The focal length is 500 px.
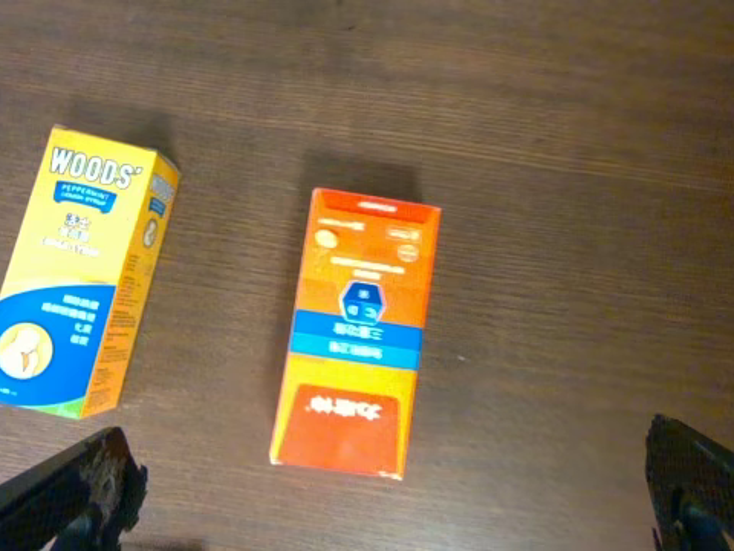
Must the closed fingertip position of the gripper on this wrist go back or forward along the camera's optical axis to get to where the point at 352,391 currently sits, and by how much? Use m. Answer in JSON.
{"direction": "forward", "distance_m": 0.159}

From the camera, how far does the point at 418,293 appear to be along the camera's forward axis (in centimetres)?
26.2

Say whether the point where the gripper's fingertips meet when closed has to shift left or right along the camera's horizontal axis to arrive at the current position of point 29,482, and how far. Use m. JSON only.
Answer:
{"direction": "left", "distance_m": 0.048}

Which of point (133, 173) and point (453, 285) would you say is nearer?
point (133, 173)

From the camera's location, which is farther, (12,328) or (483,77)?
(483,77)

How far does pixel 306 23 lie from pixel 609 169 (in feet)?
0.71

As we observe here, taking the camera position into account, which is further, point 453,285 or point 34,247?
point 453,285

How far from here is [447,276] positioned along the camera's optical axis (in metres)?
0.30

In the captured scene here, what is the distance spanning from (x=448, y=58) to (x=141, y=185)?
0.20 m

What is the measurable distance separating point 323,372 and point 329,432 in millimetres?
30

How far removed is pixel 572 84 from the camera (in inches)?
12.66

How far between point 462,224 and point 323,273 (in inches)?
3.88

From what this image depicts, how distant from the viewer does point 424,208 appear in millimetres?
268

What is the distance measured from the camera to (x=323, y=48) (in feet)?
1.03

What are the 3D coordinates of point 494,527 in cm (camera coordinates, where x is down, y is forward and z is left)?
(14.7, 28.8, -7.4)

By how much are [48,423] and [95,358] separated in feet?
0.24

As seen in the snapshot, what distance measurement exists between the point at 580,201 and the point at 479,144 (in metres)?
0.07

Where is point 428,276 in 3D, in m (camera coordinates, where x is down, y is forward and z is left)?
(0.000, 0.263, -0.033)

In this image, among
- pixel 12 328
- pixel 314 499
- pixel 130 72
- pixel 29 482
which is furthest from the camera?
pixel 130 72

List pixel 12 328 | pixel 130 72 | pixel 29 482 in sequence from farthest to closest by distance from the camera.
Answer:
pixel 130 72
pixel 12 328
pixel 29 482

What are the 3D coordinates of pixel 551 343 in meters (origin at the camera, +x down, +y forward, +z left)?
(0.041, 0.302, -0.112)

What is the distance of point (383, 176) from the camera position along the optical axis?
1.010 feet

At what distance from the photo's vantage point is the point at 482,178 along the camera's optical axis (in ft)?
1.02

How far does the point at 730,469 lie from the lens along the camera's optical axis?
0.228ft

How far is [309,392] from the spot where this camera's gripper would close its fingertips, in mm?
162

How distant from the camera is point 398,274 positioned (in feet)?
0.86

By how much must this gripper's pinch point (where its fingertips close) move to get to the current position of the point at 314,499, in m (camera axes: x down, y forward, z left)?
(0.094, 0.189, 0.030)
